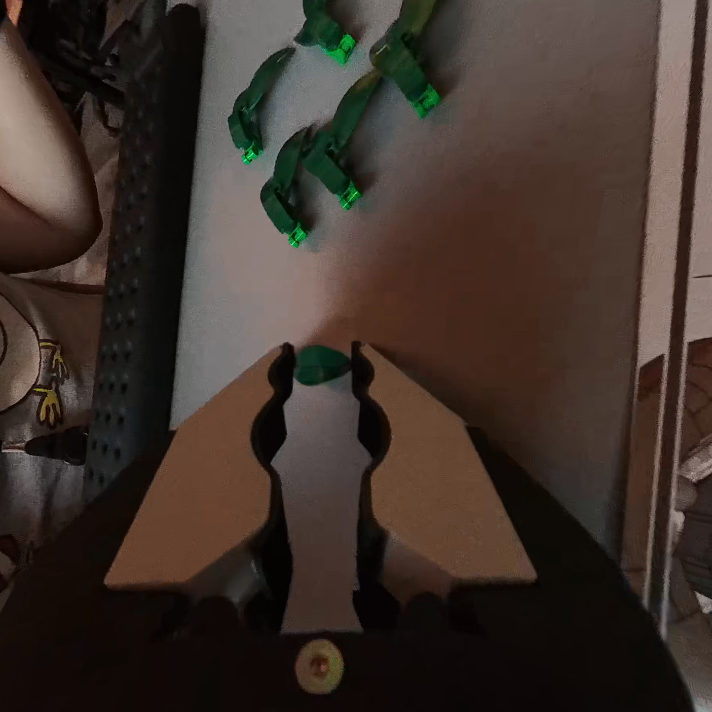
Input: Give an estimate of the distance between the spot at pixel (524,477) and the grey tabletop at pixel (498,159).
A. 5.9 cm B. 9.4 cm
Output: B. 9.4 cm
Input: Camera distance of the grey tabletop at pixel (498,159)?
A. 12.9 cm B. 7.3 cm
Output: A. 12.9 cm
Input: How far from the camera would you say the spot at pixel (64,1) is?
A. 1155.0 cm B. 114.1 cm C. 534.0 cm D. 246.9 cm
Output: D. 246.9 cm
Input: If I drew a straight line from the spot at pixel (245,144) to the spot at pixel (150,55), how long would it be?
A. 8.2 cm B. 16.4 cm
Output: B. 16.4 cm
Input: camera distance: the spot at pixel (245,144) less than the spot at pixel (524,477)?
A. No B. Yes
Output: A. No
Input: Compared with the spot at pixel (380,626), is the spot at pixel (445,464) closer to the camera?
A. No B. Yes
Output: B. Yes
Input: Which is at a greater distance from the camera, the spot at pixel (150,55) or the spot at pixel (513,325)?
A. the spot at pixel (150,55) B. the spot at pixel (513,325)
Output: A. the spot at pixel (150,55)
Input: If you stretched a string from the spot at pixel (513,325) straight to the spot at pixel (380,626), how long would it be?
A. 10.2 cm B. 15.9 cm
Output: A. 10.2 cm
